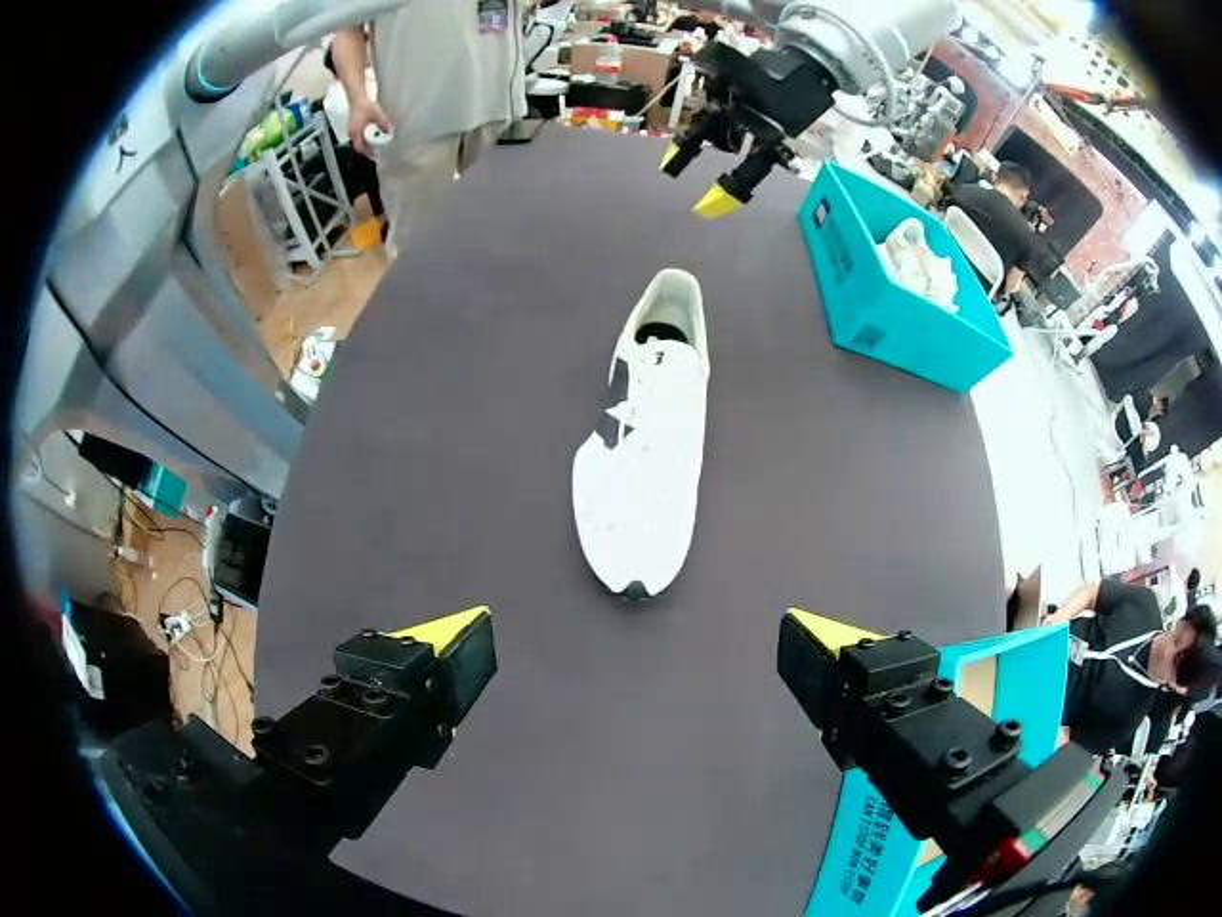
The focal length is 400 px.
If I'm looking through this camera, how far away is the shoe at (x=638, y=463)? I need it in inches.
About 12.5 in.
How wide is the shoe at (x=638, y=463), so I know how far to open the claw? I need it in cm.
Around 9.0 cm, I'd say.
